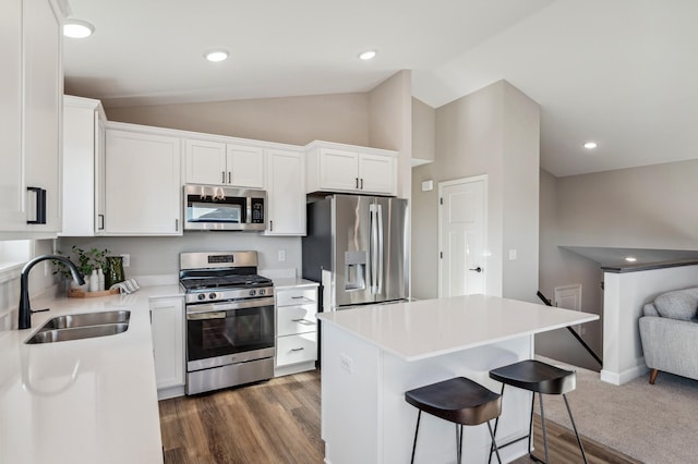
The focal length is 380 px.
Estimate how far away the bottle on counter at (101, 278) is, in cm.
288.9
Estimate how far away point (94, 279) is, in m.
2.836
